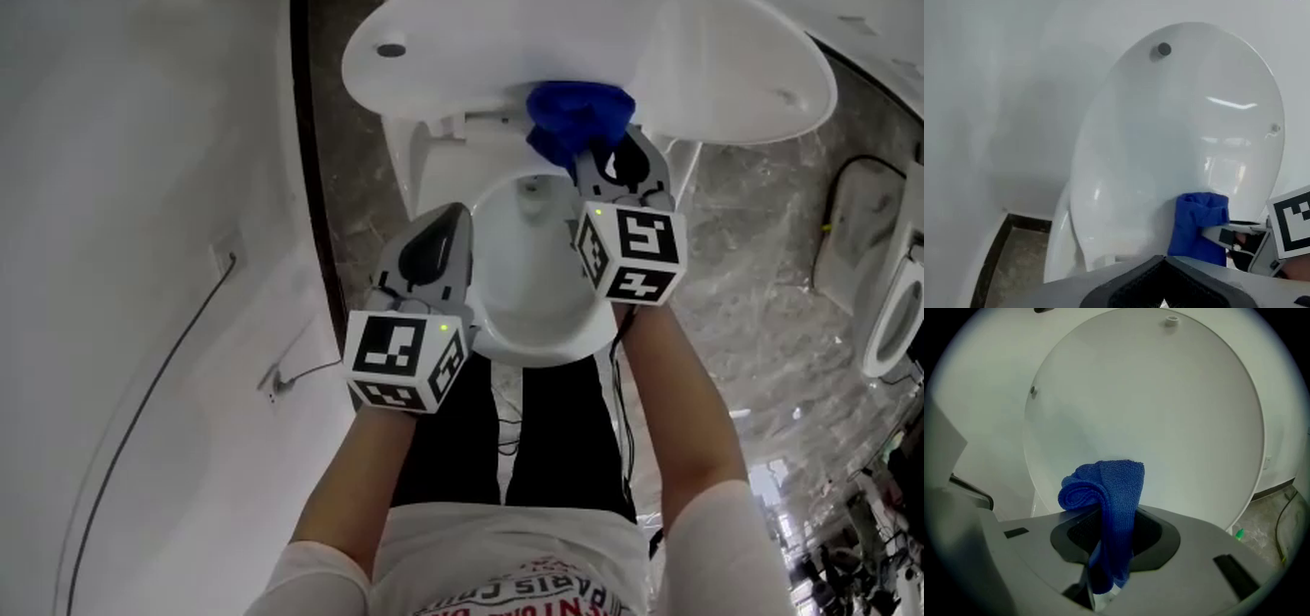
how far is it the spot at (1113, 166) to the folded blue cloth at pixel (1198, 225)
A: 0.08 metres
B: 0.16 metres
B
How far does the spot at (1038, 274) lie from the point of view of this shot?
A: 0.49 metres
B: 0.23 metres
C: 0.11 metres
D: 1.04 metres
A
Tell me the distance from the viewpoint to the folded blue cloth at pixel (1198, 225).
A: 0.19 metres
B: 0.13 metres
C: 0.41 metres
D: 0.27 metres
A
the depth at the spot at (1247, 276)?
A: 0.04 metres
B: 0.08 metres
C: 0.16 metres
D: 0.02 metres
A
